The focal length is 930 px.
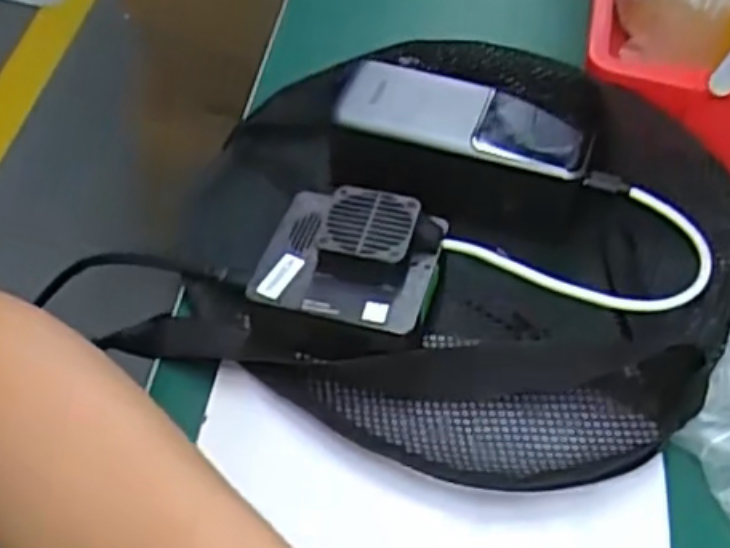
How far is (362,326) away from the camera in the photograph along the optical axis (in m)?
0.397

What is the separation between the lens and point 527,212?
462mm

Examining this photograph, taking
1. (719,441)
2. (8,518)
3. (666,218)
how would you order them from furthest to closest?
1. (666,218)
2. (719,441)
3. (8,518)

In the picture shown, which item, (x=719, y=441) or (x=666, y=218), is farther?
(x=666, y=218)

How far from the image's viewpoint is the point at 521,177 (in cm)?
44.0

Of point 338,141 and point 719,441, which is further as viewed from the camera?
point 338,141

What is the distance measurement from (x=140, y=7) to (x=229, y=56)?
5.17 inches

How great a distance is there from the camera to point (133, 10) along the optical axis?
1.110 m

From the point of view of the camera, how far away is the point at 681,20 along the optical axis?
51.0cm

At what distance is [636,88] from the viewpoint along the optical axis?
0.446m

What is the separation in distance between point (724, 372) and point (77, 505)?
0.861 ft

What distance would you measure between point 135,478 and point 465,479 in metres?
0.139

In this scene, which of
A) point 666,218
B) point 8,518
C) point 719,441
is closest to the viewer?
point 8,518

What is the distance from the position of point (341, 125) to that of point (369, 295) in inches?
3.94

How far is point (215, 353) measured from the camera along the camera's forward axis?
425 mm

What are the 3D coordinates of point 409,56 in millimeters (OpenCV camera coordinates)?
(23, -114, 488)

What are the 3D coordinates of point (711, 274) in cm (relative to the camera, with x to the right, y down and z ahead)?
(15.3, 0.0, 40.9)

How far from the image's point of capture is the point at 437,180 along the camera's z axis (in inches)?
18.25

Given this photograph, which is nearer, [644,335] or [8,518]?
[8,518]

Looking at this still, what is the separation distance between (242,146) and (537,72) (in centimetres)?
16.6

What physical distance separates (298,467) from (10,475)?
125 millimetres

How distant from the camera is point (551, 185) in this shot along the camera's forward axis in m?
0.440

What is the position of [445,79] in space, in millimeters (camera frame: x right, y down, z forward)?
(42, -100, 476)
